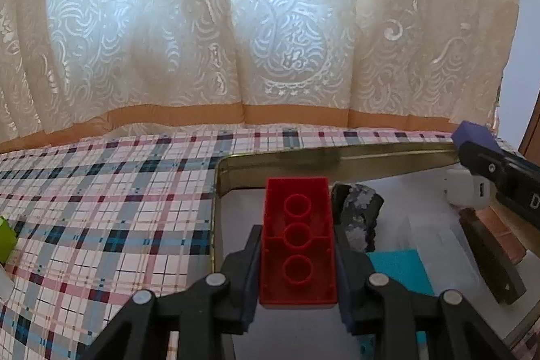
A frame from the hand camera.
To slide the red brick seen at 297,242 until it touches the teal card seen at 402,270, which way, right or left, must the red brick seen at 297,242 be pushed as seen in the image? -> right
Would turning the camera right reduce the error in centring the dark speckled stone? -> yes
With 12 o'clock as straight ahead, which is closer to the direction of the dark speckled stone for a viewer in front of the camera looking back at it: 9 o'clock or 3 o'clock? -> 9 o'clock
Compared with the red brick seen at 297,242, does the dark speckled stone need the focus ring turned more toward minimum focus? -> no
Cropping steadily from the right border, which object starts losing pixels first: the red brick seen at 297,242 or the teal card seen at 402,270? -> the teal card
